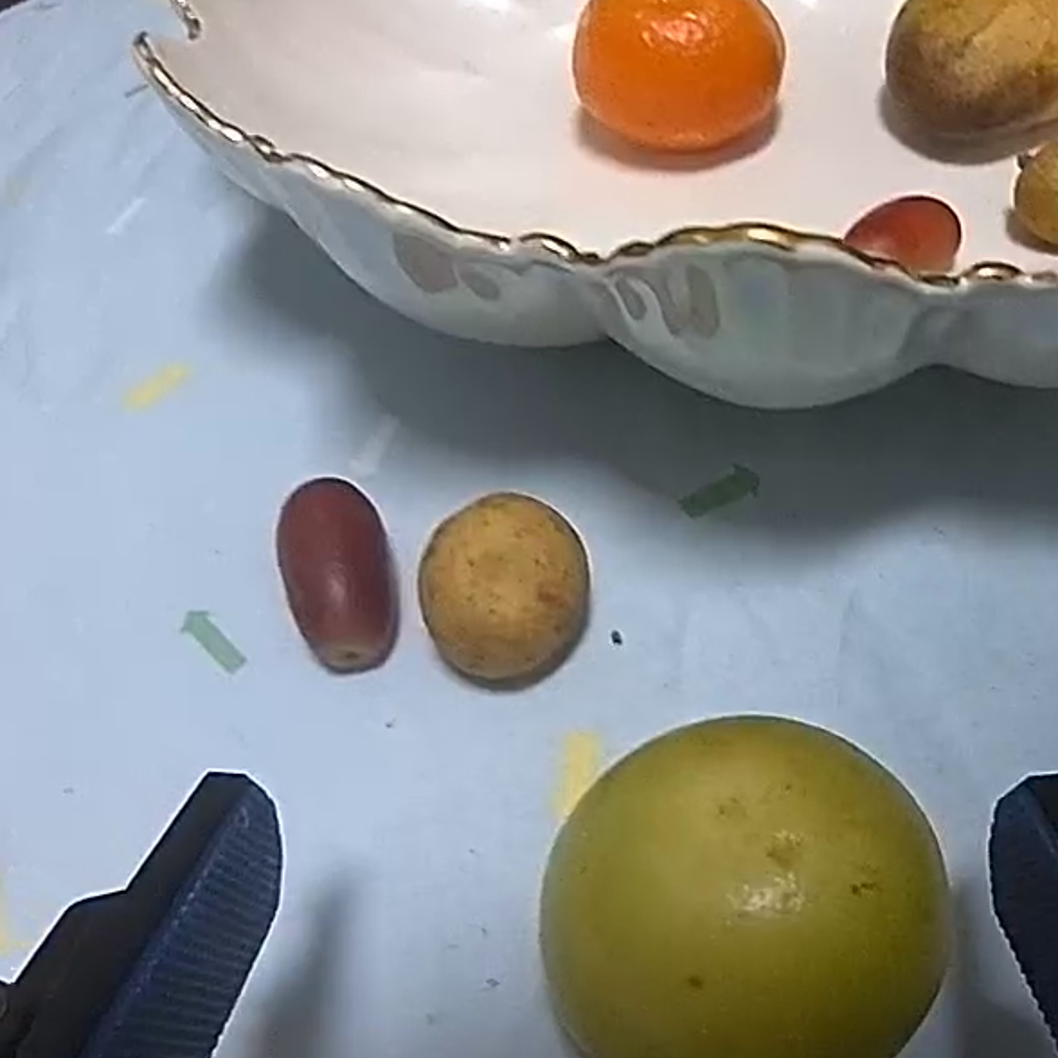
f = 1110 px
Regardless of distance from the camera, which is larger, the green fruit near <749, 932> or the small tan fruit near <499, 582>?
green fruit
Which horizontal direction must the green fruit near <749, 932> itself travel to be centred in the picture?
left
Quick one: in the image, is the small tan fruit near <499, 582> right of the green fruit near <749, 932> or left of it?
left
